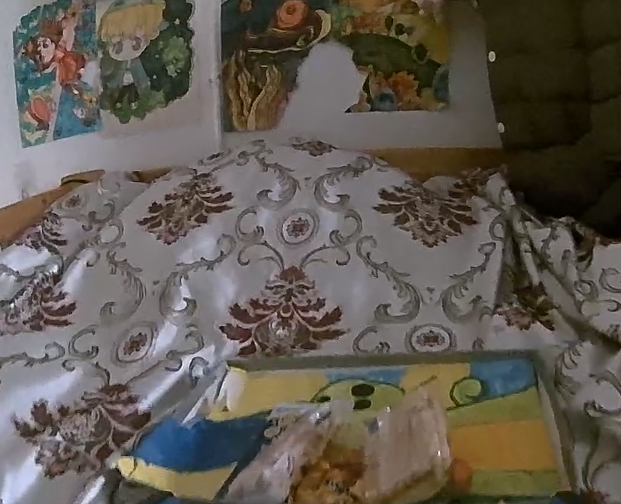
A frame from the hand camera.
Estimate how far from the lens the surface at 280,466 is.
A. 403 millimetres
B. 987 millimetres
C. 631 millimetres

A. 403 millimetres

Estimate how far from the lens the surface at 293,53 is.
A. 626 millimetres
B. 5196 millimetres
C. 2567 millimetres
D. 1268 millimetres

D. 1268 millimetres

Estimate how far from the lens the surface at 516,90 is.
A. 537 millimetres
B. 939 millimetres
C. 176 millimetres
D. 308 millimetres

B. 939 millimetres

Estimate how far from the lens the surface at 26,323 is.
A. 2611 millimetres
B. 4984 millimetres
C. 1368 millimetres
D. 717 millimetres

D. 717 millimetres

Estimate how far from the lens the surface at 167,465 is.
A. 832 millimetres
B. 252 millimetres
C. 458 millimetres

C. 458 millimetres

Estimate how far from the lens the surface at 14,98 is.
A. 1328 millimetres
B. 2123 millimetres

A. 1328 millimetres

